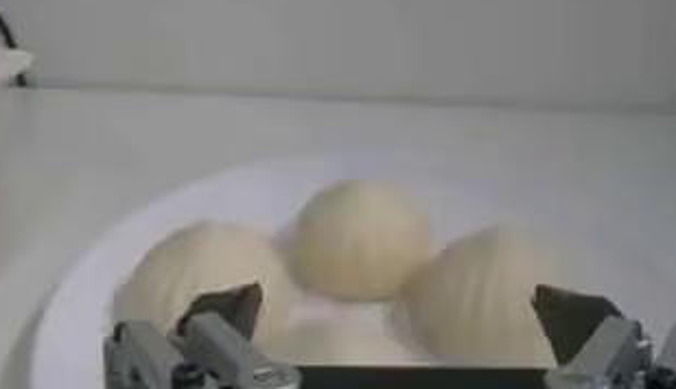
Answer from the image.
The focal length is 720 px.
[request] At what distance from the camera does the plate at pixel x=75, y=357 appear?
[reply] Depth: 35.8 centimeters.
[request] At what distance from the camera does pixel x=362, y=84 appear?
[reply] Depth: 58.4 centimeters.
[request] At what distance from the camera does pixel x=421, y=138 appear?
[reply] Depth: 60.5 centimeters.
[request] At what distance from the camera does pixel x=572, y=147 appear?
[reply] Depth: 62.5 centimeters.
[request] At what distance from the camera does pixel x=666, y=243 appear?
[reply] Depth: 53.4 centimeters.
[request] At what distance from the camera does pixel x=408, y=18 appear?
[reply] Depth: 55.2 centimeters.
